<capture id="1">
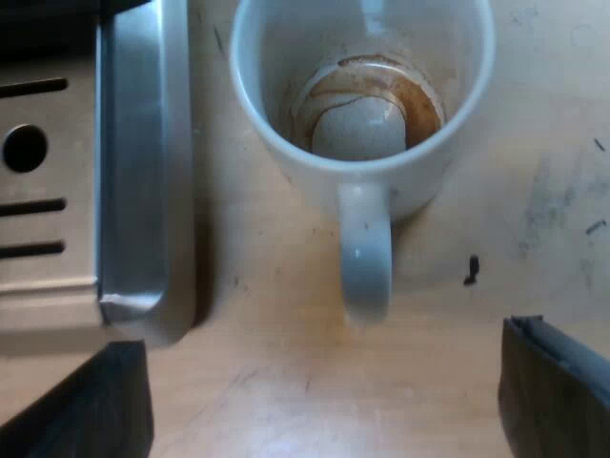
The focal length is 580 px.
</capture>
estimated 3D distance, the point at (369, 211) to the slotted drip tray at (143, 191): 3.6 inches.
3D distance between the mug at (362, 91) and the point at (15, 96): 5.8 inches.
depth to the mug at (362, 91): 10.8 inches.
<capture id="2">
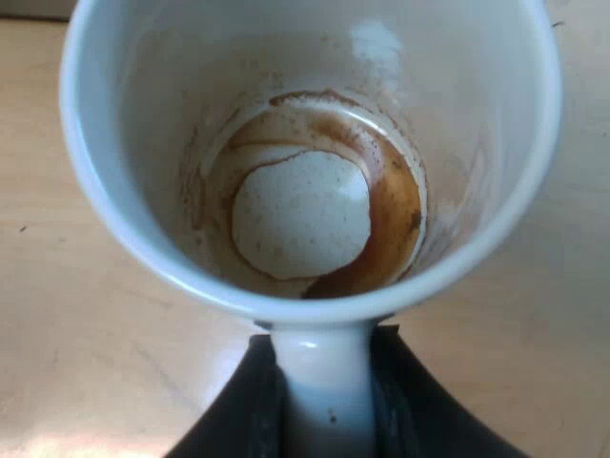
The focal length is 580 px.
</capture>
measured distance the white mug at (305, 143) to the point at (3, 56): 12.3 inches.
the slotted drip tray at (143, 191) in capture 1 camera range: 8.7 inches.
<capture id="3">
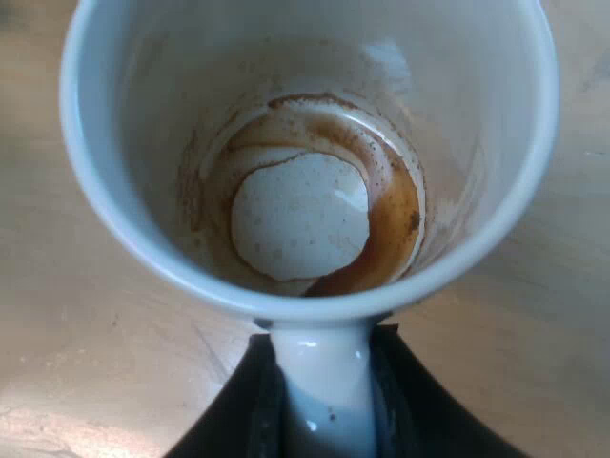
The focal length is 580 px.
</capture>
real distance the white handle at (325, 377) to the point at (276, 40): 3.4 inches.
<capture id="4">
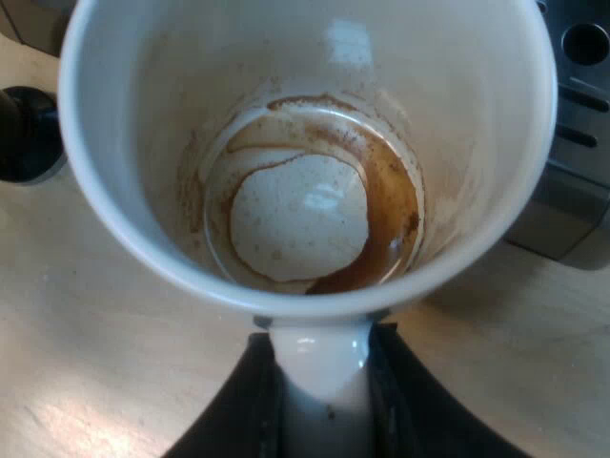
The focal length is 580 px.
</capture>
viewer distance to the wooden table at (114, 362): 11.0 inches.
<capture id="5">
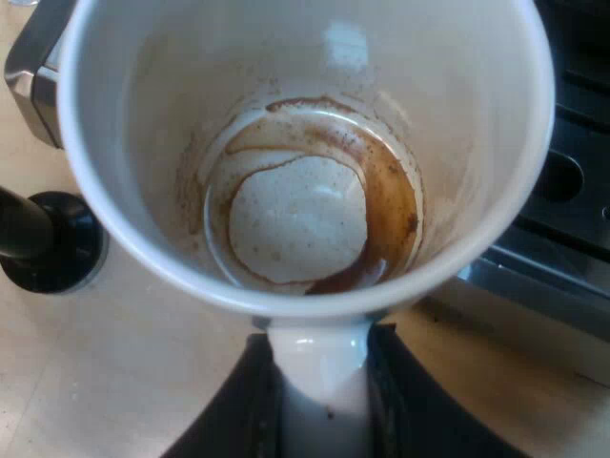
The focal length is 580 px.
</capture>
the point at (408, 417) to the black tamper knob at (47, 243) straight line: 9.0 inches.
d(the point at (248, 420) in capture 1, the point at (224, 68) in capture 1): 6.5 inches.
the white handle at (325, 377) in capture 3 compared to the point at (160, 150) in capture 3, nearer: The white handle at (325, 377) in capture 3.
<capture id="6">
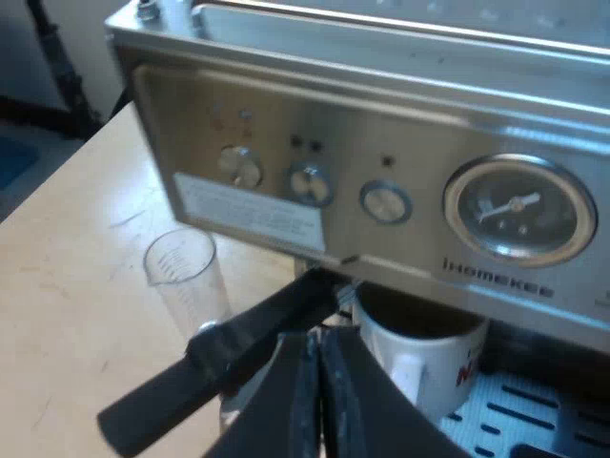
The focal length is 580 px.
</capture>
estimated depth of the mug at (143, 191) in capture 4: 4.7 inches.
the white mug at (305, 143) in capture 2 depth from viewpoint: 6.6 inches.
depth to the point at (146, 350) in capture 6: 19.7 inches.
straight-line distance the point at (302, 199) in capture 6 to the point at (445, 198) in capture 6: 2.3 inches.
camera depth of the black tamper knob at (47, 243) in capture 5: 10.4 inches.
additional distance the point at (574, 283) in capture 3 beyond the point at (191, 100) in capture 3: 8.6 inches.
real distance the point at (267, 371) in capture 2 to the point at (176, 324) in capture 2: 10.5 inches.
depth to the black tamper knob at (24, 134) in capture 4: 11.2 inches.
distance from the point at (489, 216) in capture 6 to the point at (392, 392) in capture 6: 4.8 inches.
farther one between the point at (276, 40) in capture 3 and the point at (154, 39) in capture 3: The point at (276, 40) in capture 3.
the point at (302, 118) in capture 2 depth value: 6.5 inches.
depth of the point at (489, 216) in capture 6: 7.7 inches.
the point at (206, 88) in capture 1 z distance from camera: 11.2 inches.
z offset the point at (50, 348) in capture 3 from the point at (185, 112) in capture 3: 8.9 inches.
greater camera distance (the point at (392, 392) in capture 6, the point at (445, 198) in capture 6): The point at (445, 198) in capture 6.
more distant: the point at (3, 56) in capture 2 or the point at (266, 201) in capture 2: The point at (3, 56) in capture 2.
